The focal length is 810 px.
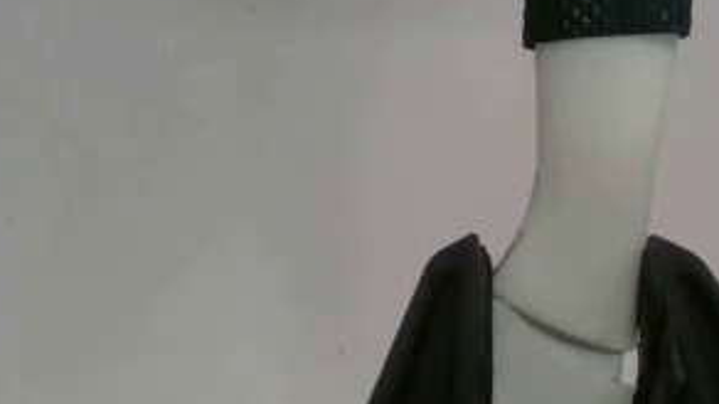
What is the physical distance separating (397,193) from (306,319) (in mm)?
54

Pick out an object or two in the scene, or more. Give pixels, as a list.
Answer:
- utensil [602, 114]

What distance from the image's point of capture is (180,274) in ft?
0.853

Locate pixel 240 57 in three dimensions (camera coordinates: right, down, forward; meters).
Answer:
(-0.038, -0.047, 0.282)

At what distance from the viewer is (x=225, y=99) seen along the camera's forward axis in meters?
0.277

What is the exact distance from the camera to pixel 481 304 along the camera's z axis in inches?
4.18

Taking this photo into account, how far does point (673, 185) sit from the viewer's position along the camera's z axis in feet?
1.010

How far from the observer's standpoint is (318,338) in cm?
26.3

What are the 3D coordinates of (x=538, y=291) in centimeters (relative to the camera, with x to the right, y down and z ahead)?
(2.4, 1.2, 10.7)

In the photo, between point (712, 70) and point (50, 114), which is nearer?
point (50, 114)

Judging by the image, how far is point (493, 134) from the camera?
295 mm

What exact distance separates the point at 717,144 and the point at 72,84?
9.42 inches

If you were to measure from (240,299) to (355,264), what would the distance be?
1.52 inches

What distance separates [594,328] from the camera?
0.346ft

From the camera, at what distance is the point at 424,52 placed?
0.298 meters

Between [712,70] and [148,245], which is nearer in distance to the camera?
[148,245]

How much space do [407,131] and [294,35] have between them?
50 millimetres

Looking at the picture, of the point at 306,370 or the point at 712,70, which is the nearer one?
the point at 306,370
